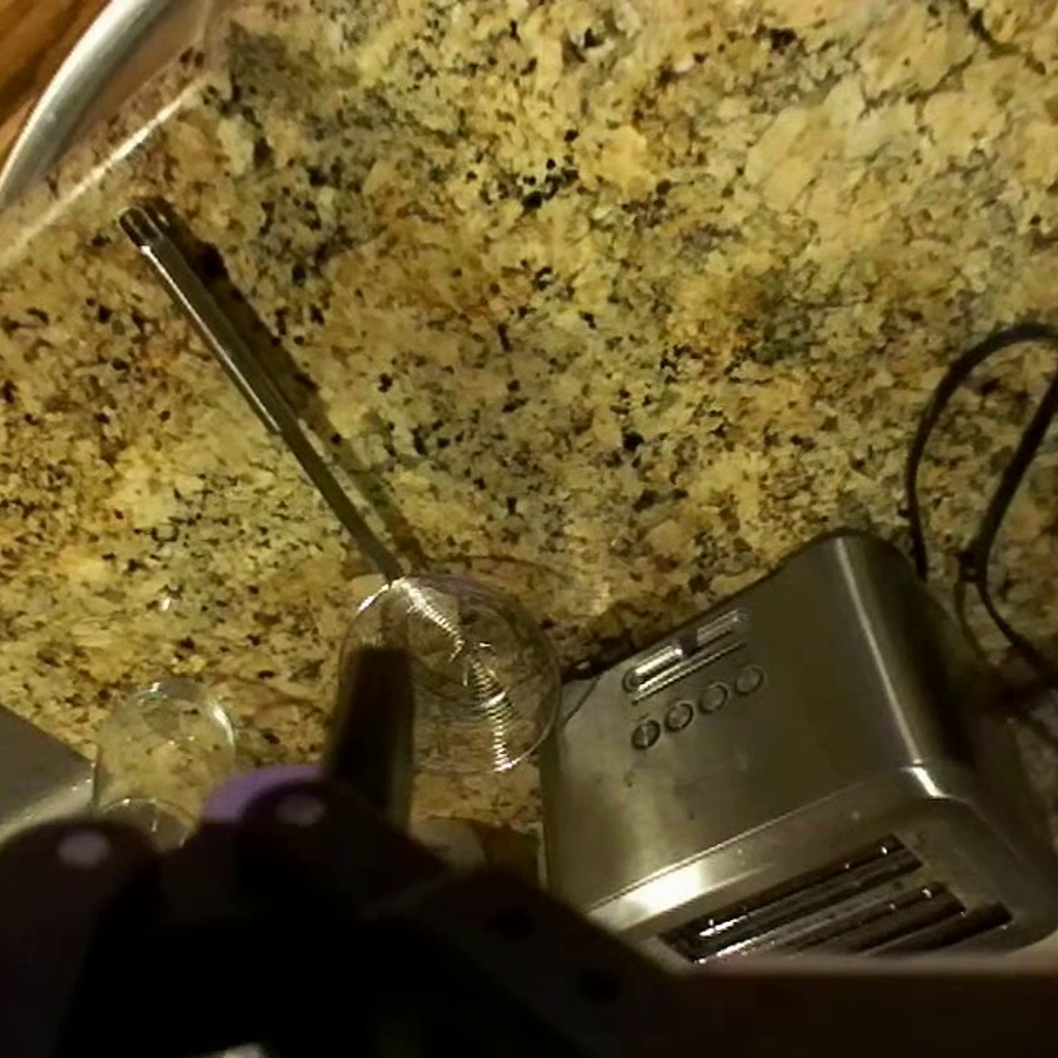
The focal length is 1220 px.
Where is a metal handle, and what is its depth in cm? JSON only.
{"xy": [146, 221], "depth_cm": 59.1}
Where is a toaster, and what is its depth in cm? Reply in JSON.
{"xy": [788, 799], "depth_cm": 63.3}
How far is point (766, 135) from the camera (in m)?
0.576
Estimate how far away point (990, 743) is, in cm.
67.7
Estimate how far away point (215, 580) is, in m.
0.750
